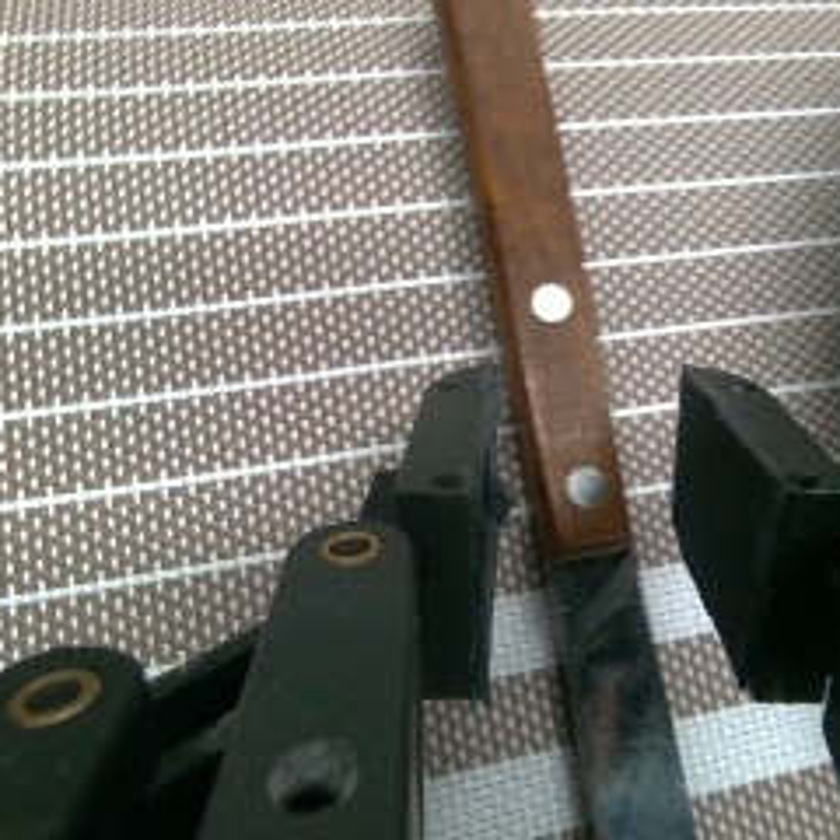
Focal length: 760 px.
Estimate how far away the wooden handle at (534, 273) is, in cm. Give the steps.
Real size ≈ 1.2 cm
Opposite edges: (495, 281), (577, 266)
Size in the image = √((577 - 495)² + (281 - 266)²) = 83 px
Distance from the camera = focal length · real size / size in the image = 760 · 1.2 / 83 = 11.0 cm
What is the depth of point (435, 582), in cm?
7.3
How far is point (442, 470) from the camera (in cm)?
7.5
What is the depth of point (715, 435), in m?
0.087
